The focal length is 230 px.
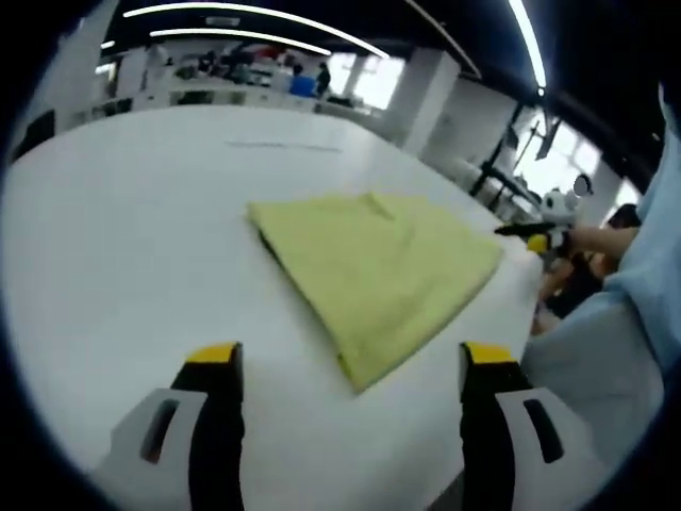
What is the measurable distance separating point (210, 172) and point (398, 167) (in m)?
0.508

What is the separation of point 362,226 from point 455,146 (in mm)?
5004

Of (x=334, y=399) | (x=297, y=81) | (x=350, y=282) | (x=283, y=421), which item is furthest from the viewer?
(x=297, y=81)

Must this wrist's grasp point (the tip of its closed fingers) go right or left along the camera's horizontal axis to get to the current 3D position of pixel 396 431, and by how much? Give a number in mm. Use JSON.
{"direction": "right", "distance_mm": 34}

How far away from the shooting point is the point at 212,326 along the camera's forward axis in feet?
0.426

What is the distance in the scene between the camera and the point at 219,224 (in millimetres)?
207

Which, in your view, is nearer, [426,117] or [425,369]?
[425,369]

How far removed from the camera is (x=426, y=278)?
0.792ft

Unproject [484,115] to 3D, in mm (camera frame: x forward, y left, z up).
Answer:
(3496, -2837, 2814)

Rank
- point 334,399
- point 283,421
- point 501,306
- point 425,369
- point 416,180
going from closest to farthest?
point 283,421 → point 334,399 → point 425,369 → point 501,306 → point 416,180

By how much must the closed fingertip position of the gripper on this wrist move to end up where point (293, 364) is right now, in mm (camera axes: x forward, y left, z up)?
(8, 35, -25)

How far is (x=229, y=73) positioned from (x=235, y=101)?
135.70 inches

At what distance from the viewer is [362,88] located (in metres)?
4.623

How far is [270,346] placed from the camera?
13.7 cm

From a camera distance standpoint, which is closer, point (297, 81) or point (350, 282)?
point (350, 282)

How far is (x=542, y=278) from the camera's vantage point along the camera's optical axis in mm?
427

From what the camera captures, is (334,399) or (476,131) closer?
(334,399)

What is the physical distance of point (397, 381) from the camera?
145 mm

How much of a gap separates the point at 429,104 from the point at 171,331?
4779mm

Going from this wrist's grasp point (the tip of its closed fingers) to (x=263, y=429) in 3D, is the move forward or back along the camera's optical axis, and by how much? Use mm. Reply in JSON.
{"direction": "back", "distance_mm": 32}

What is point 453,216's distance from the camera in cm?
45.8

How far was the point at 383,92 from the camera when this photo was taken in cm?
424.2

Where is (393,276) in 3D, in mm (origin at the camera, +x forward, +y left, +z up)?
(223, -44, -26)

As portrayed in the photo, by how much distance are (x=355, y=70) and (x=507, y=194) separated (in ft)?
17.430

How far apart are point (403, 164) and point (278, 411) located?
2.396ft

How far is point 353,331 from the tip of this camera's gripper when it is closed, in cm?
3.4

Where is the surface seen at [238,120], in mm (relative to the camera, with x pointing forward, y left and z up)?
(546, 335, 391)
